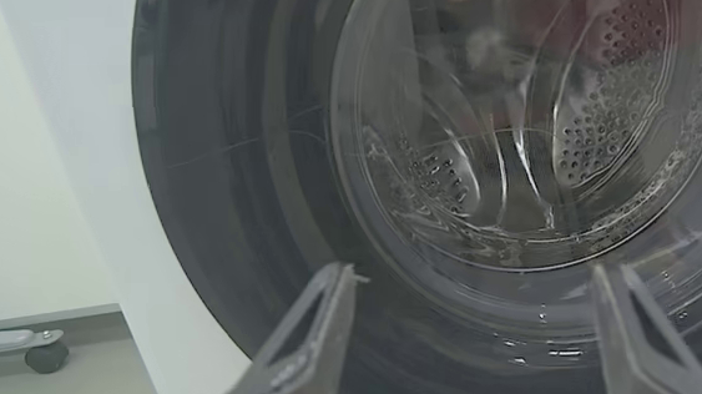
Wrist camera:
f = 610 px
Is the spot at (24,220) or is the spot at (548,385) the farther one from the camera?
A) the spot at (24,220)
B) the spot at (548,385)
A
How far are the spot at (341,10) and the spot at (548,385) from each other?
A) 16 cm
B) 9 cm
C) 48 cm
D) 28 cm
D
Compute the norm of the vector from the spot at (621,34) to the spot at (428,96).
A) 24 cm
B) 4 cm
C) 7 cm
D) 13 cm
D
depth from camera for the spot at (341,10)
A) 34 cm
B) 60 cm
A
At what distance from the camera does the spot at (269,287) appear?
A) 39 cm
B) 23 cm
A
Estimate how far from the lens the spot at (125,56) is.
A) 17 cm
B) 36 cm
B
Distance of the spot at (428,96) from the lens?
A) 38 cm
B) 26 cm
A
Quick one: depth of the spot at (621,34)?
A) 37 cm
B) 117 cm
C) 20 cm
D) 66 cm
A
